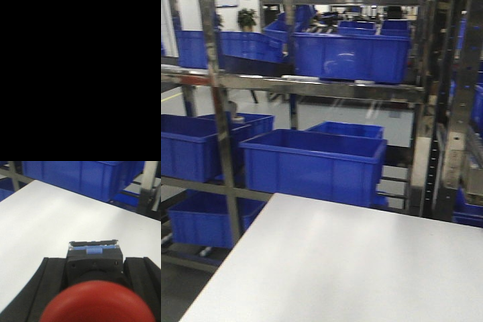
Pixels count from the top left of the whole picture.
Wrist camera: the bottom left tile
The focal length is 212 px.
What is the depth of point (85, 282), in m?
0.083
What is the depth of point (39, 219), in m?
0.677
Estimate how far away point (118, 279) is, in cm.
10.2
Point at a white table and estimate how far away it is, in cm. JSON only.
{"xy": [23, 236], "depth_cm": 61.7}
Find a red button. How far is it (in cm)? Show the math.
Location: (95, 309)
Opposite edges: (48, 303), (146, 303)
Size in the image = 146 − 48 = 98 px
Real size ≈ 3.4 cm
Depth = focal length × real size ÷ size in the image = 212 × 3.4 ÷ 98 = 7.4 cm
